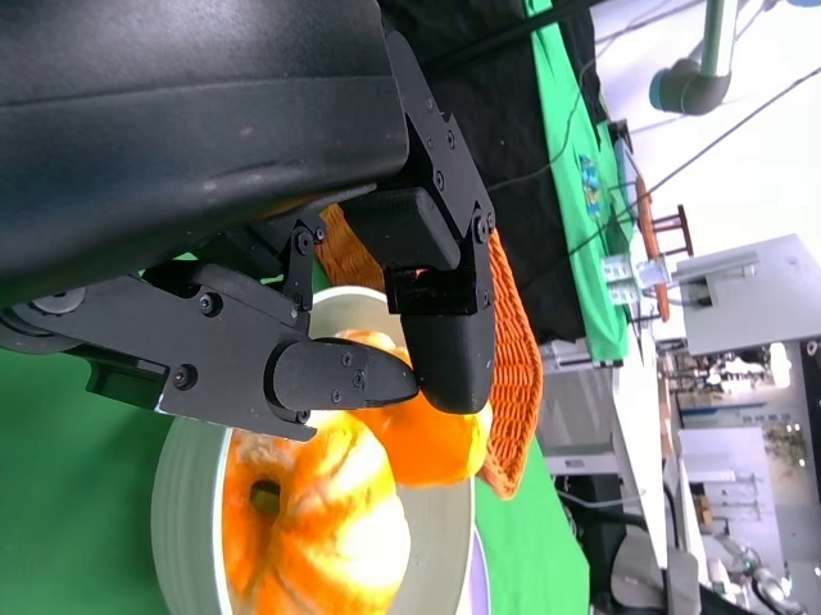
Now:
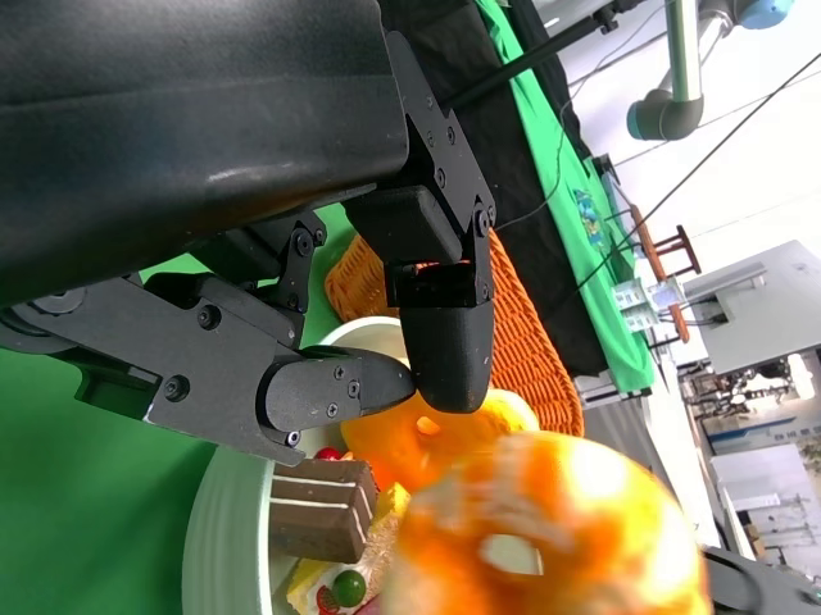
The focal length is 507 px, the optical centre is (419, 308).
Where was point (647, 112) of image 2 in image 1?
[671, 82]
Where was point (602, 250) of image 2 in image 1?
[598, 220]
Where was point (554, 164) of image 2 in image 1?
[564, 127]
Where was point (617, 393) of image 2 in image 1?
[590, 361]
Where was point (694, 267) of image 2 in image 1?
[687, 248]
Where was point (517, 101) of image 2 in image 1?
[536, 58]
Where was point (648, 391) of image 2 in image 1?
[620, 363]
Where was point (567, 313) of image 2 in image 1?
[554, 278]
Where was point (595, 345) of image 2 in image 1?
[577, 313]
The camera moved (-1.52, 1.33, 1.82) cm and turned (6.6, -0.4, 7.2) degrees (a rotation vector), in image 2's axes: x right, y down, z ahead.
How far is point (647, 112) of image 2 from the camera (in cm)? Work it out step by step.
In image 1: (671, 82)
Lens distortion: small
Without the rotation = (671, 82) rotated by (-6.6, 0.4, -7.2) degrees = (638, 120)
Parallax in x = 638 − 647 = -9 px, too small to triangulate
Depth by eye ≈ 131.1 cm
